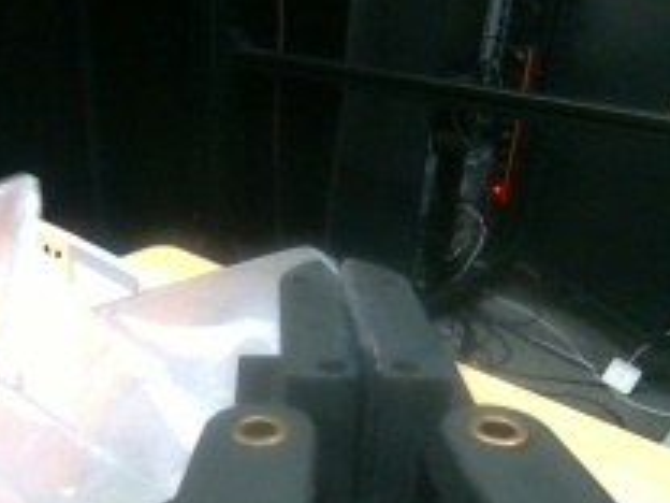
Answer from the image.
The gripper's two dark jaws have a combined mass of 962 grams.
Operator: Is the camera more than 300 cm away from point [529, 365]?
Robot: No
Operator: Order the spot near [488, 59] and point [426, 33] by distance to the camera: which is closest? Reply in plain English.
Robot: Between the spot near [488, 59] and point [426, 33], the one that comes first in depth is point [426, 33].
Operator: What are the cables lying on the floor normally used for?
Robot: Cables like these normally carry electrical power or data between devices.
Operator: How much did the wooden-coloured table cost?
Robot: The photo doesn't show what the table cost, so I can't tell.
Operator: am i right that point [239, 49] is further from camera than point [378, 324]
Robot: Yes
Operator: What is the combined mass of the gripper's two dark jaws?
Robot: The two jaws have a combined mass of 962 grams.
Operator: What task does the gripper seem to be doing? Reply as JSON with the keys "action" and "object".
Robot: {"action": "gripping", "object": "clear plastic bag"}
